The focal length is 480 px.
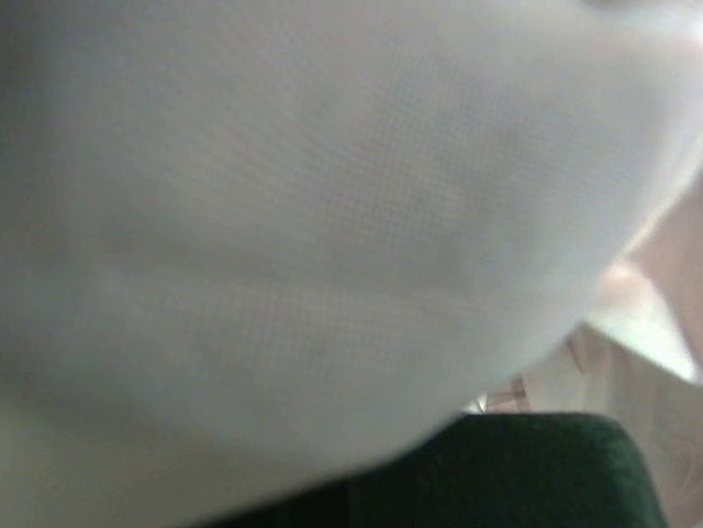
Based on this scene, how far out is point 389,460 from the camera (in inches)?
1.28

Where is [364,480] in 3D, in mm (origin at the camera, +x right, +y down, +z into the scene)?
(1, 15, 32)

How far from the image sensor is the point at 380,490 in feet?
0.102

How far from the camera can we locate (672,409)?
18.9 centimetres

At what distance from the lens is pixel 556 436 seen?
0.033m

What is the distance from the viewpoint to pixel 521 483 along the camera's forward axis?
0.102 feet

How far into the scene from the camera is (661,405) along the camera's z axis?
0.622 feet

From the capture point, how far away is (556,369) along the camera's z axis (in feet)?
0.661

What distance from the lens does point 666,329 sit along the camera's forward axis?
0.163 meters

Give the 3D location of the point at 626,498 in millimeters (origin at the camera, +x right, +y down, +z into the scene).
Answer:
(18, 15, 31)

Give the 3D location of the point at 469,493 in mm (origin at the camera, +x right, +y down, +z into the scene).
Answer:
(8, 15, 31)

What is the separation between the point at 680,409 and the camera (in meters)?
0.189
